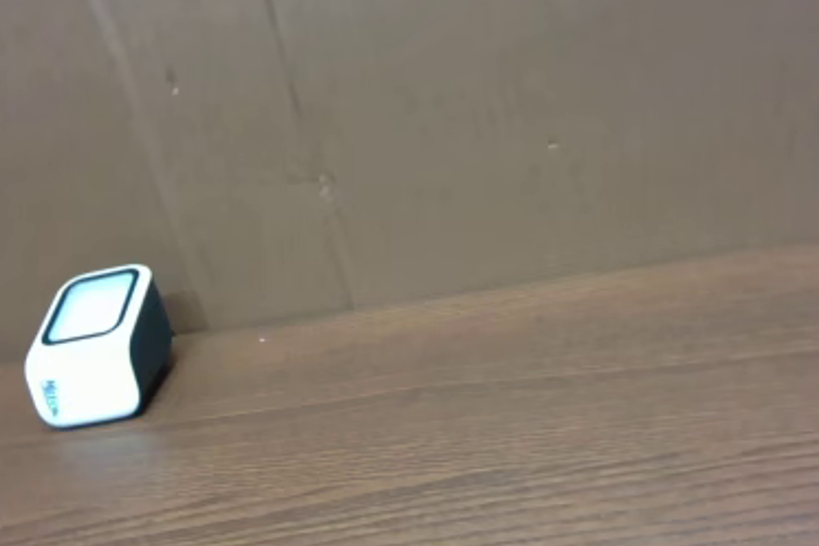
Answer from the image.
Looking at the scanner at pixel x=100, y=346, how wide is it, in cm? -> 12.2 cm
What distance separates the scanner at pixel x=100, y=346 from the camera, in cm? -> 54.8 cm
